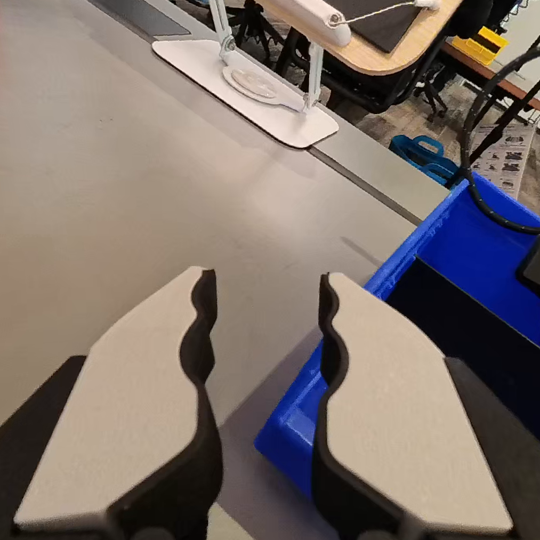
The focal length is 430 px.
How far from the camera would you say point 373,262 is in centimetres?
40.4

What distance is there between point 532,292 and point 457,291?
0.12 m

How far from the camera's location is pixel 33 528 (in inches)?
2.24

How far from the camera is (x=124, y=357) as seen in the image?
89 millimetres

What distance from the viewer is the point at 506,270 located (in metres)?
0.37

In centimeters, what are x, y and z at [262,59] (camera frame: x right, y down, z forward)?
(-5.7, -137.0, 300.9)

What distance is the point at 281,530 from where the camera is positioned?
0.622 feet

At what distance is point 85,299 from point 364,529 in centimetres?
21.2

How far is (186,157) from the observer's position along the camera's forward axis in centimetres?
39.7

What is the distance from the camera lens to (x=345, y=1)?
0.42 m

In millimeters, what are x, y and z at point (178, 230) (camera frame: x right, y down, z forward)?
(-67, -26, 319)

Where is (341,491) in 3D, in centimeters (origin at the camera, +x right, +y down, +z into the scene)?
(1.2, 3.6, 6.7)

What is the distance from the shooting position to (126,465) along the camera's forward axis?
66mm

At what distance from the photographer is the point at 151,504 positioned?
0.06 meters
